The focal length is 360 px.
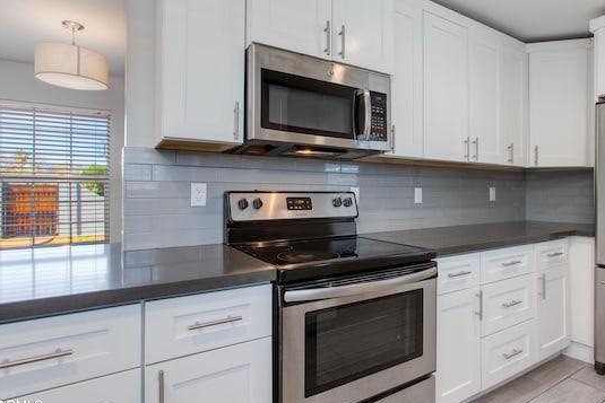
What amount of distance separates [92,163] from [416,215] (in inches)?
151

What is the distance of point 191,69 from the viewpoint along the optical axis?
4.70 feet

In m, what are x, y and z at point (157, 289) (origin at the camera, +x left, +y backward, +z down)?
(0.42, -1.08, 0.26)

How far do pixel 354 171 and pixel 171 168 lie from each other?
3.51 ft

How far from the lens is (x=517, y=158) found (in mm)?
2568

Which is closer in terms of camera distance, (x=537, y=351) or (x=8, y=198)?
(x=537, y=351)

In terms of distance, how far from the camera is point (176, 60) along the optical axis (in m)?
1.41

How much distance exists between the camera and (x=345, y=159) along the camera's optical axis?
212 centimetres

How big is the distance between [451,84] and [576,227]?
5.10 ft

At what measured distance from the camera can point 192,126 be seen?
1444 millimetres

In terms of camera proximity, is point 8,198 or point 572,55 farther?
point 8,198

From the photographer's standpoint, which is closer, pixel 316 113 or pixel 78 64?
pixel 316 113

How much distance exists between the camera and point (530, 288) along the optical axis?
85.0 inches

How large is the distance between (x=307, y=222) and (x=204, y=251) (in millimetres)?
572

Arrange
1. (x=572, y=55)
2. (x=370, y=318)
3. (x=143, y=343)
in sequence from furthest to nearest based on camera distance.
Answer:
(x=572, y=55) > (x=370, y=318) > (x=143, y=343)

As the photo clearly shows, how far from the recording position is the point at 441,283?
173cm

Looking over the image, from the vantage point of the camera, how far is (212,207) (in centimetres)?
181

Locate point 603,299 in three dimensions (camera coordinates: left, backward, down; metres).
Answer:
(-1.95, -2.23, 0.64)

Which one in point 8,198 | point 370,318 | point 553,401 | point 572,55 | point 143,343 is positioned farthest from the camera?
point 8,198

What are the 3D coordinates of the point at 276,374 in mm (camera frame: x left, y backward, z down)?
(87, -1278, 600)

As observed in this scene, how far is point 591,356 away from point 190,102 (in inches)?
117

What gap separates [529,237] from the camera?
2.11 meters

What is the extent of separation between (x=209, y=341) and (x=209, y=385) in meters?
0.14
